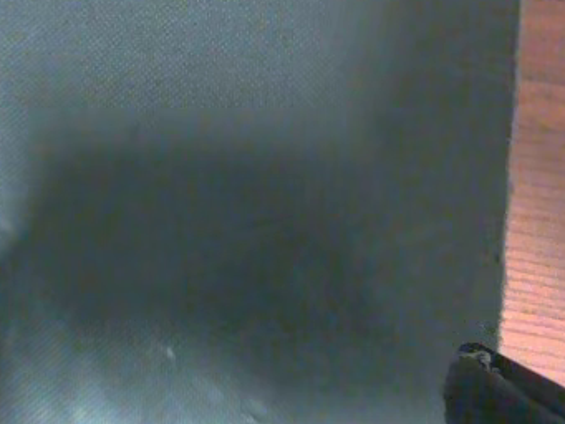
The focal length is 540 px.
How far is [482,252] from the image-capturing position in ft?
0.702

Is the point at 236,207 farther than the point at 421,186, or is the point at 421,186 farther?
the point at 421,186

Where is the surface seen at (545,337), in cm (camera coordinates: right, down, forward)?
(9.6, 4.6, 22.3)

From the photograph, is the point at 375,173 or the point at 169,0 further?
the point at 375,173

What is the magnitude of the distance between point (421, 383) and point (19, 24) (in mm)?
186

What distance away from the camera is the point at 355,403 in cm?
19.3

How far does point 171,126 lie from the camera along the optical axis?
0.595 feet

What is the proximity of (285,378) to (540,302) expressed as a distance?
0.336 ft

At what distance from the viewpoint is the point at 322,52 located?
0.195 meters

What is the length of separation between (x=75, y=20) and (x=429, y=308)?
6.31 inches

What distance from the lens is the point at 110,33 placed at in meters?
0.176

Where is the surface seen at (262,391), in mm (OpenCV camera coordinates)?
(-7, 61, 186)

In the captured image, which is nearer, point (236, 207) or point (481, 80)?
point (236, 207)

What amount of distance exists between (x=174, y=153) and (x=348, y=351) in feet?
0.299

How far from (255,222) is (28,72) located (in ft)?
0.307

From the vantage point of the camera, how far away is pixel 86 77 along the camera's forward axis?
0.174 meters

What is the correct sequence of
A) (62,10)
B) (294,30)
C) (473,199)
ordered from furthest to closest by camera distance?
1. (473,199)
2. (294,30)
3. (62,10)

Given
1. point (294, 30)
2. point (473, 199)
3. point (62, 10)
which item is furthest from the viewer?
point (473, 199)

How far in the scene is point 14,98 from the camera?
16.8 centimetres

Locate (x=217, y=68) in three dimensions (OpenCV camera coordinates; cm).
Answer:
(-2.3, -5.0, 18.5)

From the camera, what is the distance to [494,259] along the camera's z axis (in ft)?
0.707

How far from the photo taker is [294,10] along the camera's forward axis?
0.192 meters

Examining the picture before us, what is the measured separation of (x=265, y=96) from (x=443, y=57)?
7.0cm
